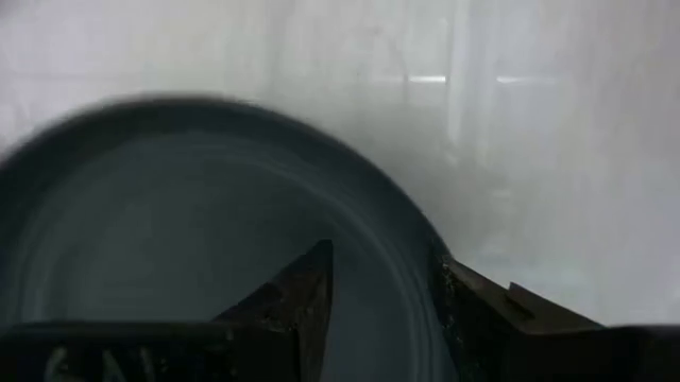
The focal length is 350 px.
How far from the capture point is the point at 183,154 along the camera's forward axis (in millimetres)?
137

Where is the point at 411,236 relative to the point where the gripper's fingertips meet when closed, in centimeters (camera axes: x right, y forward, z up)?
(1.7, 2.7, 0.1)

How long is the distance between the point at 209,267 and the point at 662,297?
0.578 ft

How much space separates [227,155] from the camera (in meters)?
0.136

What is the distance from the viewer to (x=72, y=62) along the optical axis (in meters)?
0.141

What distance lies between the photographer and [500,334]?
0.063 metres

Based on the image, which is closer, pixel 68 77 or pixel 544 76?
pixel 544 76

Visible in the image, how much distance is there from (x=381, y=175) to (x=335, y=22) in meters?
0.060

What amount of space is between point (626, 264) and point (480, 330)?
0.099m

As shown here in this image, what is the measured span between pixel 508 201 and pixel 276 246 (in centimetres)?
9.1

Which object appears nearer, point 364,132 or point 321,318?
point 321,318

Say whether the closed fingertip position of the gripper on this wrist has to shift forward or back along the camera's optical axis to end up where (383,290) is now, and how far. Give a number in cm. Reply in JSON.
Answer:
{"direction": "forward", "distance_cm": 2.8}

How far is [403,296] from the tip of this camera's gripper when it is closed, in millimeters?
39

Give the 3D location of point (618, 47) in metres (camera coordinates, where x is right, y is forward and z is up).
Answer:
(0.096, 0.118, 0.050)

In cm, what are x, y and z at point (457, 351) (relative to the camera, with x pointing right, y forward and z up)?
(2.8, 8.2, -3.8)

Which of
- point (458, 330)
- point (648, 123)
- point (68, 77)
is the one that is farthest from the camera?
point (68, 77)

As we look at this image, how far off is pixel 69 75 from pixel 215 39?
0.066 meters

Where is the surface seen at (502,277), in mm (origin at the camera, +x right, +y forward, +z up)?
(63, 135, -33)

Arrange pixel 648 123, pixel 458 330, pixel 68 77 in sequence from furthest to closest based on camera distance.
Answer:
pixel 68 77 > pixel 648 123 > pixel 458 330

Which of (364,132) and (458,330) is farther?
(364,132)

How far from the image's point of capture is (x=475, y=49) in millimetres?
123

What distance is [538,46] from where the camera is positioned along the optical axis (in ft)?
0.396

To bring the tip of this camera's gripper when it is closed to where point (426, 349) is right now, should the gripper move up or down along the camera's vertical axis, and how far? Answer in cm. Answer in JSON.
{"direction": "down", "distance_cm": 4.5}

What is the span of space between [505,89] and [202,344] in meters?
0.127

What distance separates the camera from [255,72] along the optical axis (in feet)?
0.439

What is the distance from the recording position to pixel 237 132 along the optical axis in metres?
0.135

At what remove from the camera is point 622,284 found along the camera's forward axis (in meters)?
0.130
